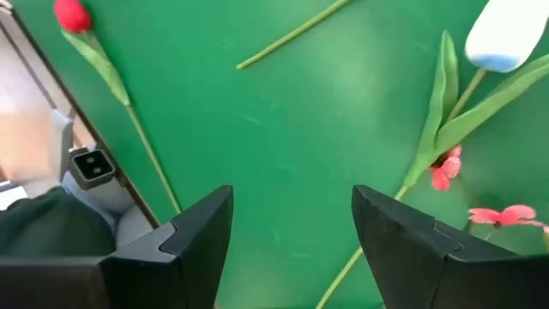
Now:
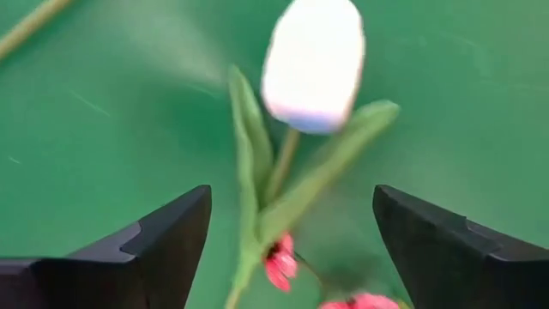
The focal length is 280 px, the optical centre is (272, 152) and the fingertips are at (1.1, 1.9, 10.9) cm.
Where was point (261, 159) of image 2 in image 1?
[450, 92]
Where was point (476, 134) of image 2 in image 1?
out of view
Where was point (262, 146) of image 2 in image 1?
[453, 84]
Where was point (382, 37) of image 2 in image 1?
out of view
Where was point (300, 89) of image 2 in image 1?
[497, 40]
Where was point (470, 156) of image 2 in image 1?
out of view
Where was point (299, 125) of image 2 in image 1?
[490, 64]
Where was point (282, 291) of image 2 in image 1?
[442, 190]
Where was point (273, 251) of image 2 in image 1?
[441, 163]
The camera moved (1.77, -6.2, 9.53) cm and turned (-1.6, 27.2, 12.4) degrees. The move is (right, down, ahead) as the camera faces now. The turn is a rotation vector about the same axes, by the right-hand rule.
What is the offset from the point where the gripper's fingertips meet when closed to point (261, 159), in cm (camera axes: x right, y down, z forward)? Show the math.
Match in image 1: (450, 92)
Lens distortion: small
Without the rotation = (450, 92) rotated by (1.6, -27.2, -12.4) degrees = (285, 74)
Parallax in y = 74 - 159 = -85 px
Pixels from centre = 74 - 152 = -78 px
Depth = (focal length · move down - pixels from centre · move ahead) / parallax = (280 · (-6.2) - (-78) · 9.53) / (-85) = (-1736 - (-743.34)) / (-85) = -992.66 / (-85) = 11.7 cm
Right of the camera = (x - centre x) · depth / focal length = (261 - 272) · 11.7 / 280 = -0.5 cm
Down from the camera = (y - centre y) · depth / focal length = (159 - 152) · 11.7 / 280 = 0.3 cm
From the fingertips = (right, down, depth) - fingertips = (-0.5, 0.3, 11.7) - (1.1, 1.9, 10.9) = (-1.6, -1.6, 0.8) cm
Between the fingers? maybe
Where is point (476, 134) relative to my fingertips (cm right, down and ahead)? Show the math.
Match in image 1: out of view, so can't triangulate
Depth ≈ 12.6 cm
Right of the camera = (x - centre x) · depth / focal length = (476 - 272) · 12.6 / 280 = 9.2 cm
Down from the camera = (y - centre y) · depth / focal length = (134 - 152) · 12.6 / 280 = -0.8 cm
From the fingertips = (right, down, depth) - fingertips = (9.2, -0.8, 12.6) - (1.1, 1.9, 10.9) = (8.1, -2.7, 1.7) cm
Between the fingers? no
